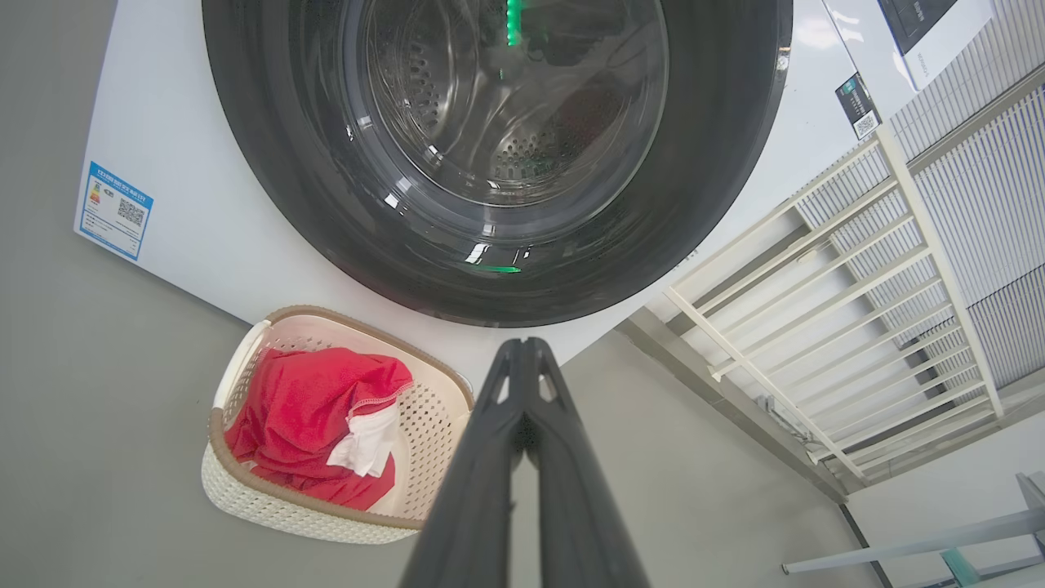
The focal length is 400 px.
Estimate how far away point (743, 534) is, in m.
1.190
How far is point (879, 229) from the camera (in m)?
1.377
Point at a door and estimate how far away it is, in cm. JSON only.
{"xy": [694, 205], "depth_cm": 39.3}
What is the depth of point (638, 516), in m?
0.884
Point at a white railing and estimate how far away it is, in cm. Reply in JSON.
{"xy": [852, 293], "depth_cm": 149.9}
